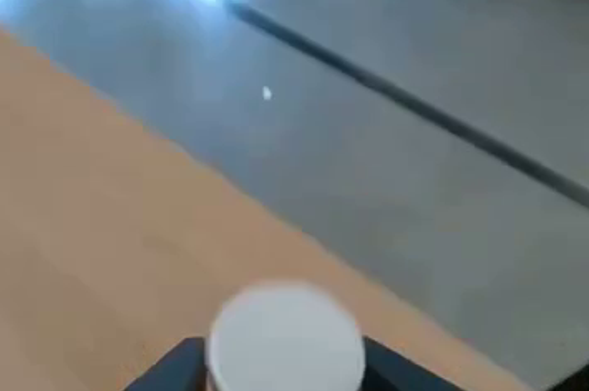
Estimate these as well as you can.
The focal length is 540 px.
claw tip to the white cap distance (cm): 2.3
